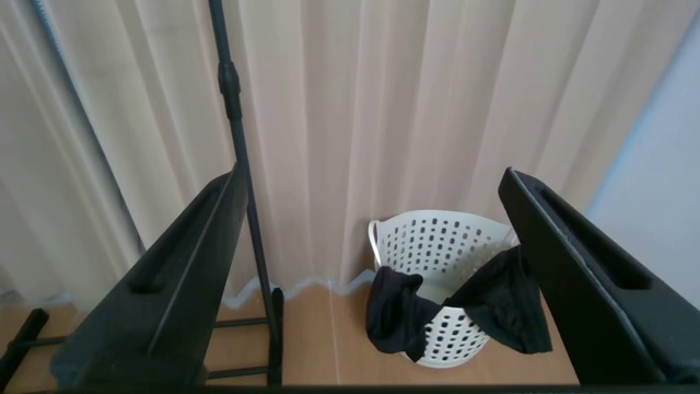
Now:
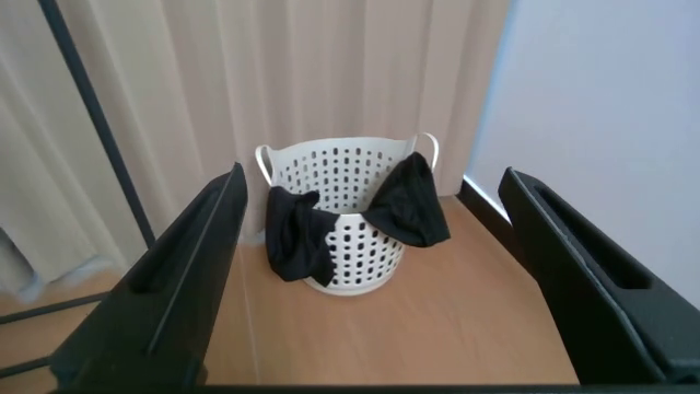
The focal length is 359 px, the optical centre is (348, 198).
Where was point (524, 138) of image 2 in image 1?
[638, 241]
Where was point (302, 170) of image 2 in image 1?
[401, 236]
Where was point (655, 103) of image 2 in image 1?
out of view
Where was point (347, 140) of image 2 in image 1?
[448, 213]
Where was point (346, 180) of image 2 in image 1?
[439, 247]
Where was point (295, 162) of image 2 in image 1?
[396, 229]
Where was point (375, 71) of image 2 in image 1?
[489, 158]
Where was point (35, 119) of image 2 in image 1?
[193, 182]
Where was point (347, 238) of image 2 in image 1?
[444, 324]
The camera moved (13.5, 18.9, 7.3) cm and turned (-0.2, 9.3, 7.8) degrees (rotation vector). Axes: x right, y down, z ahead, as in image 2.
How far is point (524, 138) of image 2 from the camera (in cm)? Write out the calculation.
In image 1: (638, 241)
Lens distortion: small
With the camera's turn undone = (638, 241) rotated by (0.2, -9.3, -7.8) degrees = (555, 203)
Disparity in y = 203 − 138 = 65 px
Pixels from centre = 203 − 198 = 5 px
Depth = (focal length × move down − pixels from centre × move ahead) ÷ disparity = (359 × 18.9 − 5 × 7.3) ÷ 65 = (6785.1 − 36.5) ÷ 65 = 6748.6 ÷ 65 = 103.8 cm
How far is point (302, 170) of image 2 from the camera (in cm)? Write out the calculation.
In image 1: (401, 236)
Lens distortion: small
With the camera's turn undone = (401, 236) rotated by (0.2, -9.3, -7.8) degrees = (347, 231)
Disparity in y = 231 − 170 = 61 px
Pixels from centre = 231 − 198 = 33 px
Depth = (focal length × move down − pixels from centre × move ahead) ÷ disparity = (359 × 18.9 − 33 × 7.3) ÷ 61 = (6785.1 − 240.9) ÷ 61 = 6544.2 ÷ 61 = 107.3 cm
